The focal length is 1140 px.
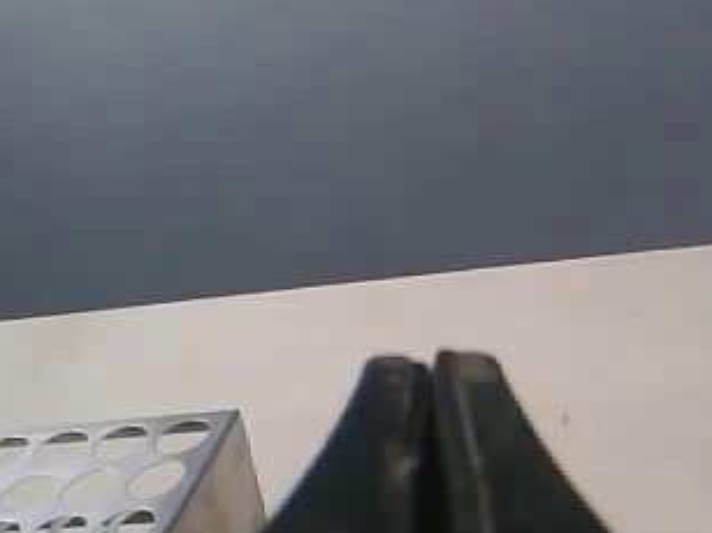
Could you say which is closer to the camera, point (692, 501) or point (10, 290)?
point (692, 501)

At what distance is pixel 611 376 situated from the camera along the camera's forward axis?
579mm

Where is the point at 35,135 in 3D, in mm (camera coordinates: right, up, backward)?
(-298, 124, -1090)

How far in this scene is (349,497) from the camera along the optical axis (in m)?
0.089

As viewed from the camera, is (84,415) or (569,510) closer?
(569,510)

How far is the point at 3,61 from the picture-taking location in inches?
41.63

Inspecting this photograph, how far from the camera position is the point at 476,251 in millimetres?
1034

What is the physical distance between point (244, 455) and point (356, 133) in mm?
575

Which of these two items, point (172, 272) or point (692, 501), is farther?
point (172, 272)

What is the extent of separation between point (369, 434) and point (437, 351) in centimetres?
54.5

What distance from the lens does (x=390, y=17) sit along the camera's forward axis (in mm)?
942

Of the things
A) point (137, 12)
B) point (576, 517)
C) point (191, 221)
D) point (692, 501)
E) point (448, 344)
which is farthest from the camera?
point (191, 221)

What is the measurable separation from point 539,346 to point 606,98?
377 millimetres

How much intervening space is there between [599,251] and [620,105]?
0.140 m

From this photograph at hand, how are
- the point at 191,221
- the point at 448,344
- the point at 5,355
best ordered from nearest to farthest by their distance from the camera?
1. the point at 448,344
2. the point at 5,355
3. the point at 191,221

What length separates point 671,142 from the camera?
940mm

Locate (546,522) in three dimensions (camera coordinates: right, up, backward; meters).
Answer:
(0.014, -0.019, -0.086)

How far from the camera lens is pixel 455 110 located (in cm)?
97.0

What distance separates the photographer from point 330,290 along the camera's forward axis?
74.0cm

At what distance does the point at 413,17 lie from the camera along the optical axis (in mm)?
937

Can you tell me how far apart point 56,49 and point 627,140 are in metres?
0.514

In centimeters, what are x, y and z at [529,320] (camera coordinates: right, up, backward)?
(9.8, -3.1, -64.8)

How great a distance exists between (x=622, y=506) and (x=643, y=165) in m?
0.519
